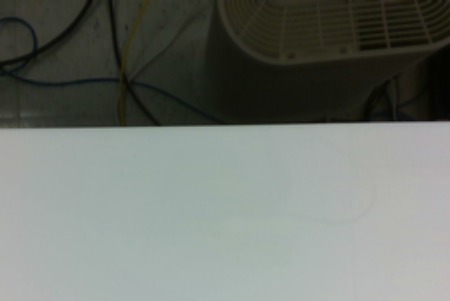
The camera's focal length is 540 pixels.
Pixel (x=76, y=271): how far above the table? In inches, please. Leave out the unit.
0.0
